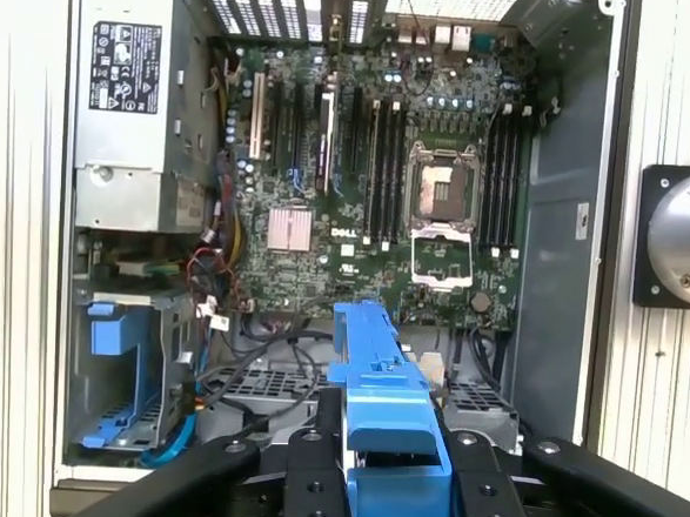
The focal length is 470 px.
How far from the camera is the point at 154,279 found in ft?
1.392

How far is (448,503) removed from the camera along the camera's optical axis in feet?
0.319

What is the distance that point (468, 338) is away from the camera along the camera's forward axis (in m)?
0.528

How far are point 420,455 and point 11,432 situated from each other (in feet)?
1.978

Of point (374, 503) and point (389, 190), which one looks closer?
point (374, 503)

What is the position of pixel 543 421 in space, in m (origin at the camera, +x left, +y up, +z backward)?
(-0.183, -0.150, -0.428)

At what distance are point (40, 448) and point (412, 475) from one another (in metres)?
0.589

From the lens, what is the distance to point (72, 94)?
335mm

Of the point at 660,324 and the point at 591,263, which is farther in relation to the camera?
the point at 660,324

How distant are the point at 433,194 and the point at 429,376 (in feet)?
0.628

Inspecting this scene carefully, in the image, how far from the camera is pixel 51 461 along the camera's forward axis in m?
0.348

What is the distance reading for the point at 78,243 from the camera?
0.361m

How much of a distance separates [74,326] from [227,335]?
16.5 centimetres

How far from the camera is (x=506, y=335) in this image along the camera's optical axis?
0.521 m

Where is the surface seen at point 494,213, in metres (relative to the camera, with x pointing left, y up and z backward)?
(-0.160, 0.048, -0.503)

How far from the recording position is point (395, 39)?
0.485 m

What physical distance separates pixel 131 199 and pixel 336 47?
26.7 cm

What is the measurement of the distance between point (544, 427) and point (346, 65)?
40.7cm

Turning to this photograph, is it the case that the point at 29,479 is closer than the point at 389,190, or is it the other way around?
the point at 389,190

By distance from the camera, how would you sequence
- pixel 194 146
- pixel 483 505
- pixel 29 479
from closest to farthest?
pixel 483 505 → pixel 194 146 → pixel 29 479

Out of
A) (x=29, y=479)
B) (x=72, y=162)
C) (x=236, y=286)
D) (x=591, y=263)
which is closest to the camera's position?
(x=72, y=162)

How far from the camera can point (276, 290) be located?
1.645 feet

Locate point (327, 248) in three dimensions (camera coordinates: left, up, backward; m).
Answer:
(0.019, 0.011, -0.499)
